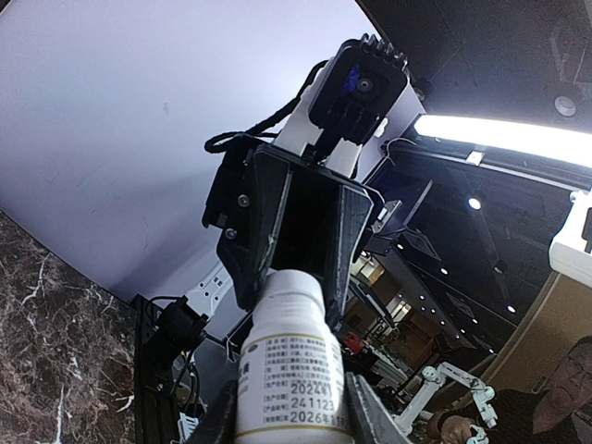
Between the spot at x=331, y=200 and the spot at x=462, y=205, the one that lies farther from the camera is the spot at x=462, y=205.
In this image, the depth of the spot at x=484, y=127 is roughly 53.9 centimetres.
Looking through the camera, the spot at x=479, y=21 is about 201.7 centimetres away.
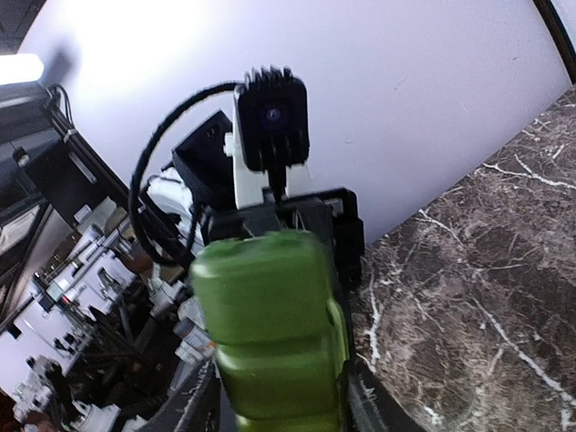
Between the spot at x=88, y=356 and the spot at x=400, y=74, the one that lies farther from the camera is the spot at x=88, y=356.
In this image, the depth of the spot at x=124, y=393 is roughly 221.3 centimetres.
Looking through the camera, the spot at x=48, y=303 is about 253.5 centimetres away.
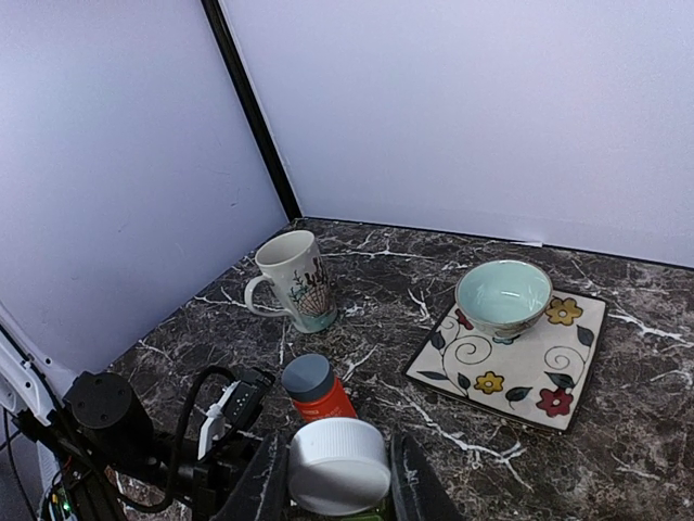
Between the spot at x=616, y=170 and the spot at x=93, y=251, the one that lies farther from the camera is the spot at x=93, y=251.
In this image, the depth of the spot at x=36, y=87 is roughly 50.9 centimetres.
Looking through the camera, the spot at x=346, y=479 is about 8.2 centimetres away.
